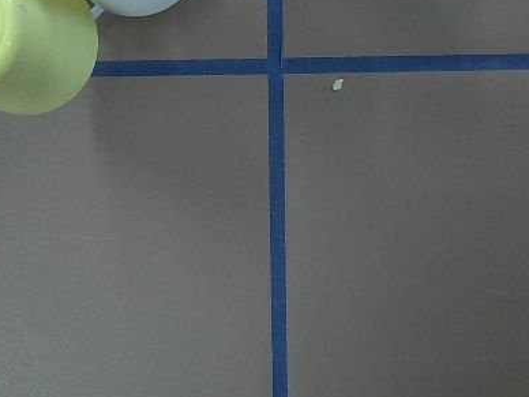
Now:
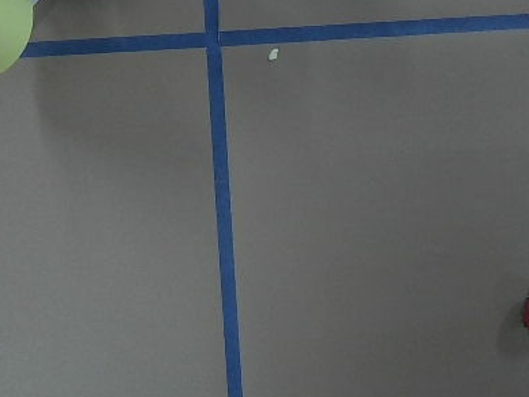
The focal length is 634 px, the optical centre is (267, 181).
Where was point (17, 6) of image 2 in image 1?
[84, 41]
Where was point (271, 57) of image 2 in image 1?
[336, 88]
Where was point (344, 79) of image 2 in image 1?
[410, 113]
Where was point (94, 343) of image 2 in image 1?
[140, 369]
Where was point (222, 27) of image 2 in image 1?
[286, 54]
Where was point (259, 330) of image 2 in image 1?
[308, 366]
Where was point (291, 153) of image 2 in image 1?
[350, 187]
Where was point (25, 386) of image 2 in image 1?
out of view
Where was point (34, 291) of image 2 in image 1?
[82, 314]
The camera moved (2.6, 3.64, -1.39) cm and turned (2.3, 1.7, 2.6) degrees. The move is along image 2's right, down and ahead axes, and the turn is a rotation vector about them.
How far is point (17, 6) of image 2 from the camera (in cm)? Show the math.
Same point in image 1: (84, 41)
Lens distortion: small
Without the rotation = (84, 41) rotated by (-2.3, -1.7, -2.6) degrees = (59, 75)
Shift in y = 75 - 6 = 69 px
Pixels from centre = 75 - 181 = -106 px
Depth = (focal length * move down - pixels from centre * move ahead) / shift = (634 * 3.64 - (-106) * (-1.39)) / 69 = (2307.76 - 147.34) / 69 = 2160.42 / 69 = 31.3 cm
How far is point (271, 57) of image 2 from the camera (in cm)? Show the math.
Same point in image 1: (336, 88)
Lens distortion: small
Without the rotation = (336, 88) rotated by (-2.3, -1.7, -2.6) degrees = (313, 111)
Shift in y = 111 - 57 = 54 px
Pixels from centre = 111 - 181 = -70 px
Depth = (focal length * move down - pixels from centre * move ahead) / shift = (634 * 3.64 - (-70) * (-1.39)) / 54 = (2307.76 - 97.3) / 54 = 2210.46 / 54 = 40.9 cm
